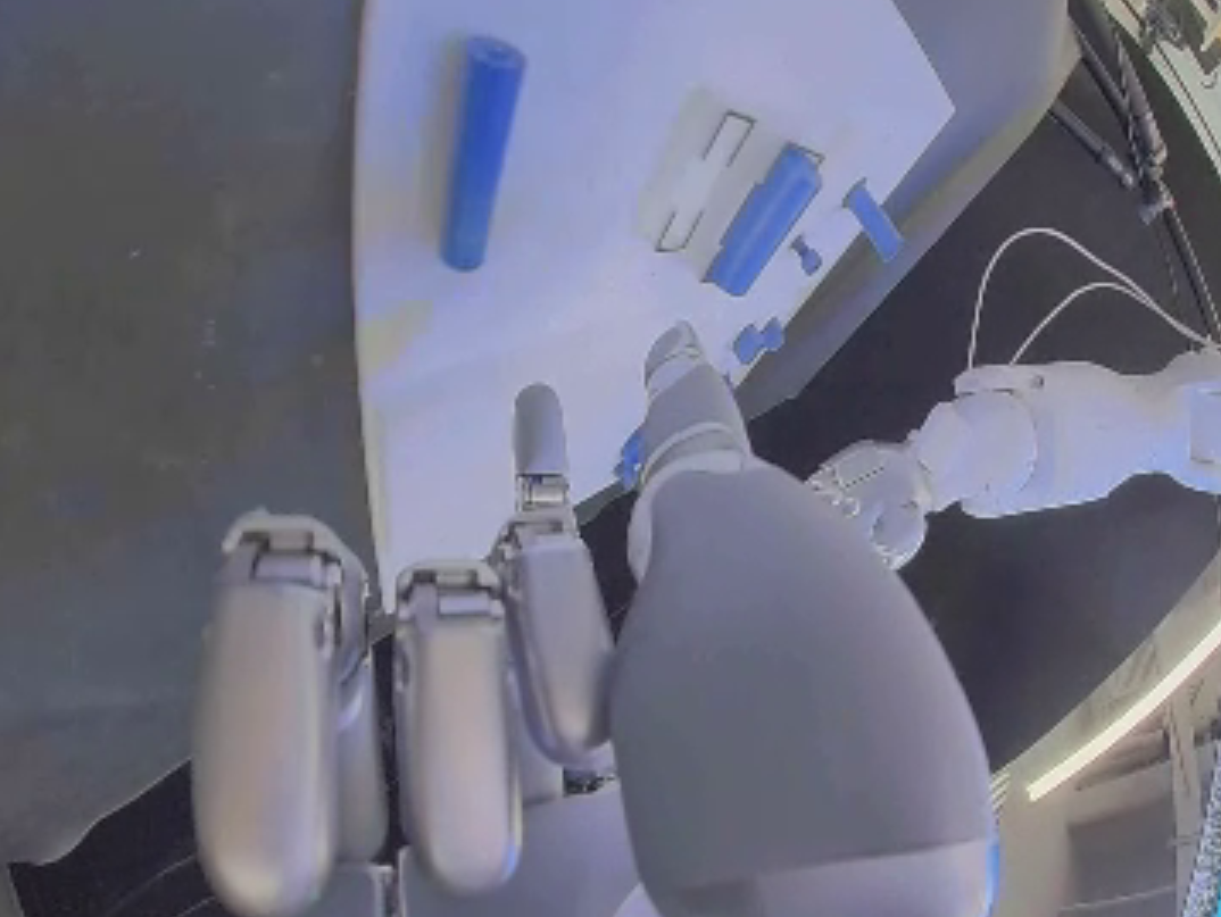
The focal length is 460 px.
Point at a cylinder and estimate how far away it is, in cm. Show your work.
Pixel: (486, 148)
Edges: (464, 271), (497, 38)
Apparent size = √((497 − 464)² + (271 − 38)²) = 235 px
Actual size ≈ 5.1 cm
Distance = focal length × actual size ÷ apparent size = 460 × 5.1 ÷ 235 = 10.0 cm
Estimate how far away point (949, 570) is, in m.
0.919
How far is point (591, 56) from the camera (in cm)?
10.4
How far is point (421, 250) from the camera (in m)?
0.122
